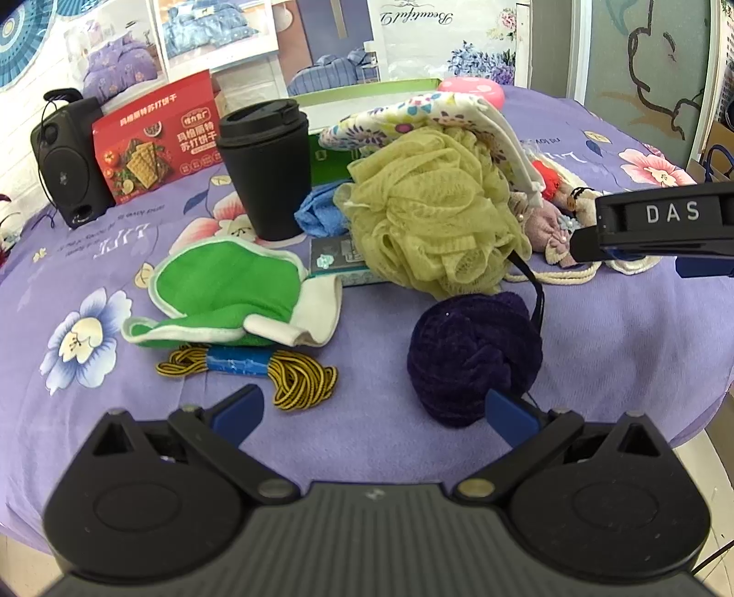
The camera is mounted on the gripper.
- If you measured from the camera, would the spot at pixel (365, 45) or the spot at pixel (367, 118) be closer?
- The spot at pixel (367, 118)
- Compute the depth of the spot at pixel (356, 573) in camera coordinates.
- 3.9 cm
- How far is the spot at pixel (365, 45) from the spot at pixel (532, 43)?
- 38.5 cm
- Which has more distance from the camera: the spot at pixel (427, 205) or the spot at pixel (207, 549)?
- The spot at pixel (427, 205)
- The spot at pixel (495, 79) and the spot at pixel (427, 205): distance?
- 62.2 cm
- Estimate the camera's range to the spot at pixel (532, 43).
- 53.1 cm
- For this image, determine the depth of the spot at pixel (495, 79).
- 57.2 cm
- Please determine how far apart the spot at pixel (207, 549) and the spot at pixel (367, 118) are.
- 24.7 cm
